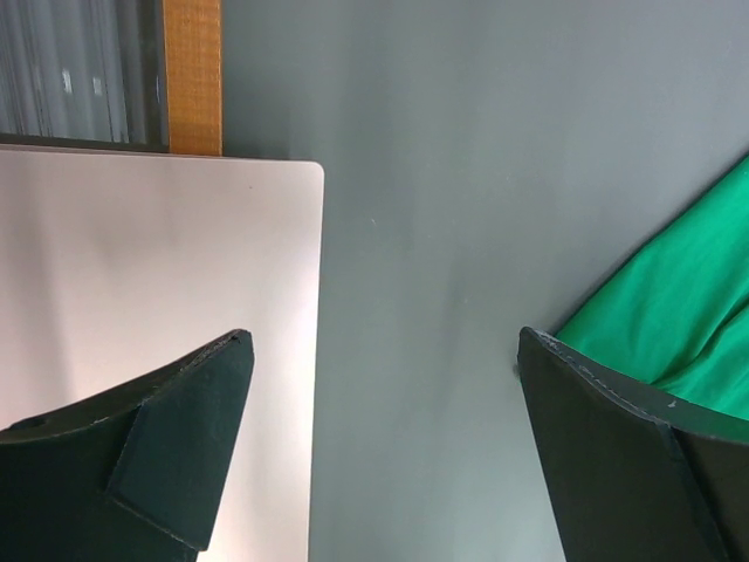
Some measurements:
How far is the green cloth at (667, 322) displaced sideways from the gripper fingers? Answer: 7.3in to the right
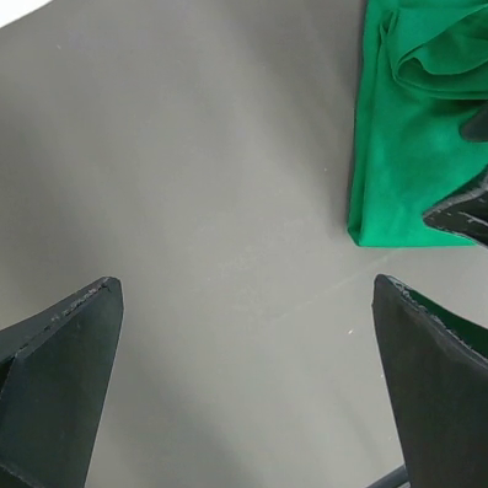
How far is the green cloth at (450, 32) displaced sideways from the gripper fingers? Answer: 5.6in to the right
